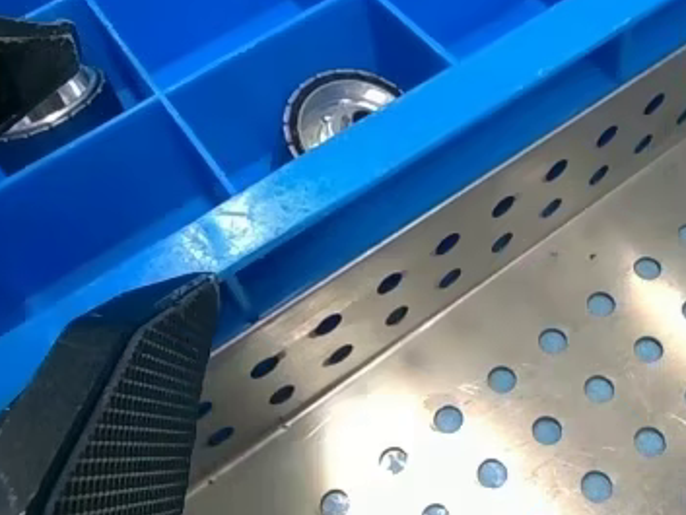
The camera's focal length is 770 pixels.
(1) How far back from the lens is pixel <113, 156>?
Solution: 0.19 metres
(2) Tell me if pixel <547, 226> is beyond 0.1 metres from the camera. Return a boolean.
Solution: true
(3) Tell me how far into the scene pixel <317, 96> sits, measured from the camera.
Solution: 0.19 metres
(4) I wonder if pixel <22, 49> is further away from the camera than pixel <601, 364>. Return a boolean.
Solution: false
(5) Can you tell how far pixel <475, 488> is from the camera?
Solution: 0.19 metres
